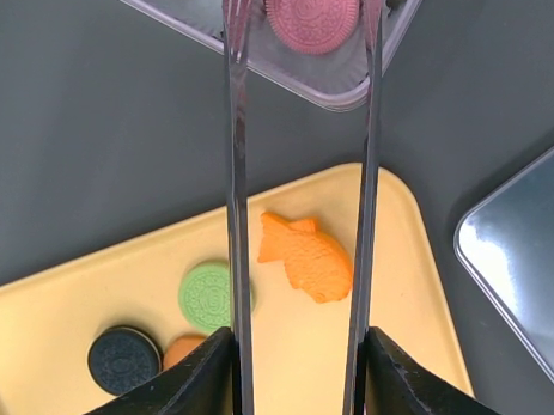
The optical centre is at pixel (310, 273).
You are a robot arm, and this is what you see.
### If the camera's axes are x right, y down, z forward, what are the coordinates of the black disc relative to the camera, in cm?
-11.4, 5.2, 28.6

